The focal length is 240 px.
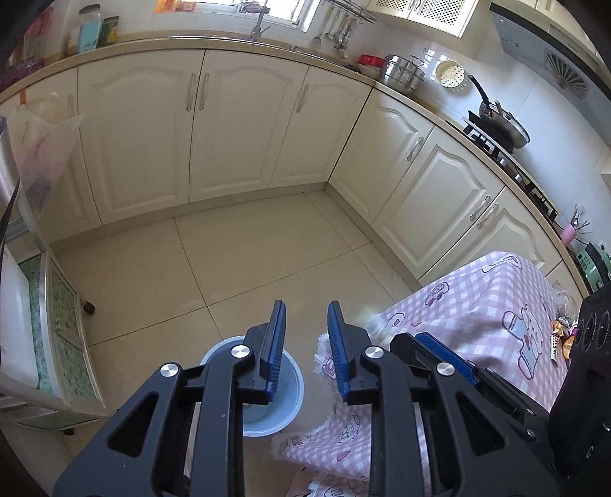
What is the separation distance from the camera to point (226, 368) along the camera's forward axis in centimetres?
6.7

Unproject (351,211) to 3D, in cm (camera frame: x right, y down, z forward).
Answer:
(27.3, -22.7, 139.6)

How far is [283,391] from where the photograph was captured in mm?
550

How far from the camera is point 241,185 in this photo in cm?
108.2

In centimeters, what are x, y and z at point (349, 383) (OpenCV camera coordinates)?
(1.4, 4.3, 6.7)

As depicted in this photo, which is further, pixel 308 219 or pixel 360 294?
pixel 308 219

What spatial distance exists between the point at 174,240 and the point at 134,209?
23.2cm

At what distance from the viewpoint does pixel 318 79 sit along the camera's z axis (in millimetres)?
820

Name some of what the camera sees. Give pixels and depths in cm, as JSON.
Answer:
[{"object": "bin", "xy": [294, 390], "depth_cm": 49.1}]

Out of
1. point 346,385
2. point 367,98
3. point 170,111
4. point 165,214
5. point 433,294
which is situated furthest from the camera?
point 367,98

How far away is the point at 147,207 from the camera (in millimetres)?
829

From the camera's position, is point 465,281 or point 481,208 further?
point 481,208

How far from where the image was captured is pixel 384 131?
3.447 feet

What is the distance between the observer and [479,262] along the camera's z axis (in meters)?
0.35

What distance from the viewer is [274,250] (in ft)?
3.50

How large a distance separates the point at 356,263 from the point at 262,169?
0.66m

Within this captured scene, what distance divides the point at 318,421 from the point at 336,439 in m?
0.33

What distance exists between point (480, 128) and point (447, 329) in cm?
113.0
